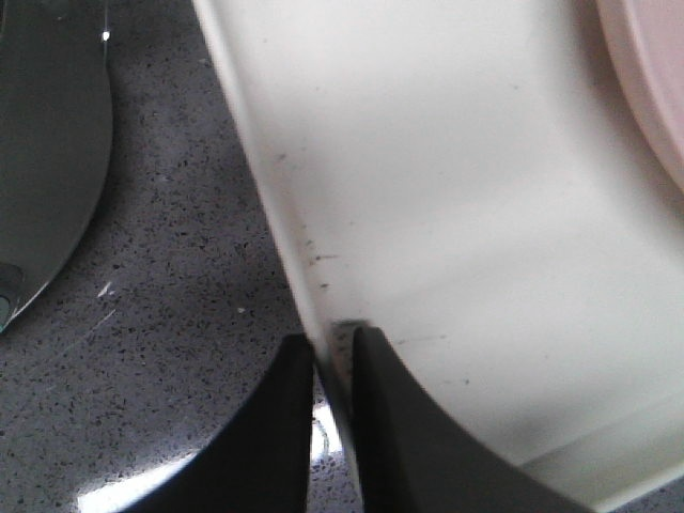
1. Give me the direct distance from the spot at column 161, row 420 to the spot at column 656, row 307.
(A) 52.9 centimeters
(B) 34.8 centimeters
(C) 22.9 centimeters
C
2. Is distance camera to the spot at column 26, row 321 smaller than 20 centimeters?
(A) Yes
(B) No
B
3. what depth is the spot at column 355, row 114 at
(A) 12.4 centimeters
(B) 25.4 centimeters
A
4. For this image, determine the depth of the spot at column 111, row 478.
(A) 14.8 centimeters
(B) 46.1 centimeters
(C) 26.1 centimeters
C
5. Determine whether the spot at column 406, row 278 is positioned farther from the camera than the spot at column 161, row 420.
(A) No
(B) Yes
A
6. What's the distance to the spot at column 656, row 307 from the camera position?
(A) 12.7 centimeters
(B) 20.1 centimeters
A
7. distance from camera to the spot at column 459, row 35?
(A) 12.1 centimeters
(B) 25.4 centimeters
A
8. Taking depth into account, what's the distance between the spot at column 26, row 321 and the spot at column 111, row 478?
(A) 4.1 centimeters
(B) 19.5 centimeters
(C) 8.9 centimeters
(D) 42.6 centimeters
C
